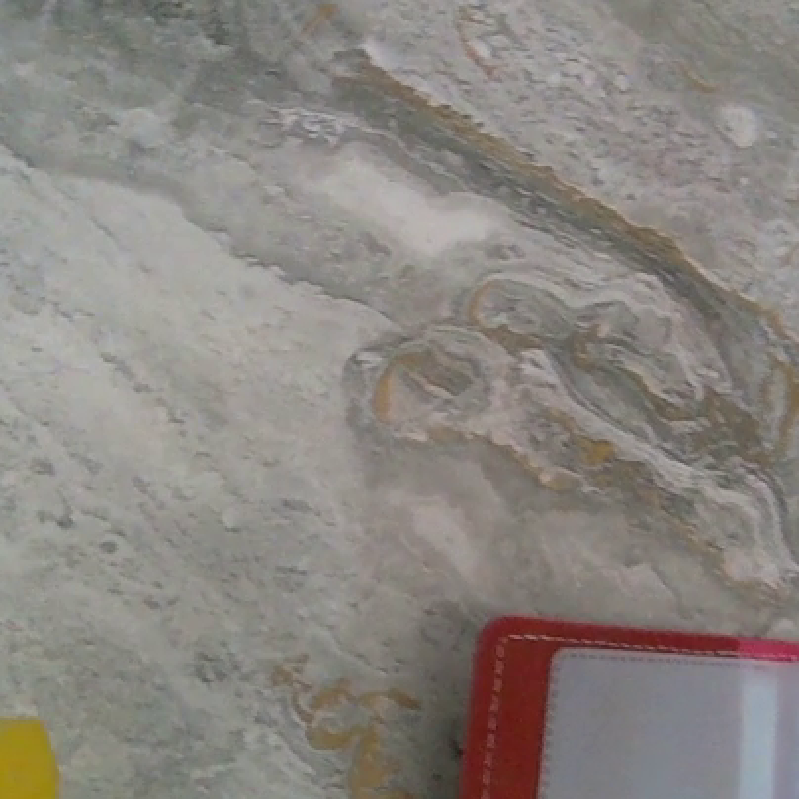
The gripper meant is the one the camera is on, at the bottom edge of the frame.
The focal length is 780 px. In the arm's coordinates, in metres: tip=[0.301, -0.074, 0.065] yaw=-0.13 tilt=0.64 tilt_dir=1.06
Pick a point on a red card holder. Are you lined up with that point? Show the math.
Red card holder: pixel (614, 742)
Where the gripper would land if lowered vertically: (365, 701)
Error right in the image ~ 0.046 m
Error up in the image ~ -0.008 m
Image right, in the arm's axes = (cos(yaw), sin(yaw)) = (cos(-0.13), sin(-0.13)) = (0.992, -0.130)
Image up, in the arm's axes = (-sin(yaw), cos(yaw)) = (0.130, 0.992)
Move = error right * image right + error up * image up = 0.046 * (0.992, -0.130) + (-0.008) * (0.130, 0.992) = (0.045, -0.014) m
New position = tip + move = (0.301, -0.074) + (0.045, -0.014) = (0.346, -0.088) m
Distance to move = sqrt(0.045**2 + (-0.014)**2) = 0.047 m
Lined up (within 0.02 m)? 0.047 >= 0.02, so no
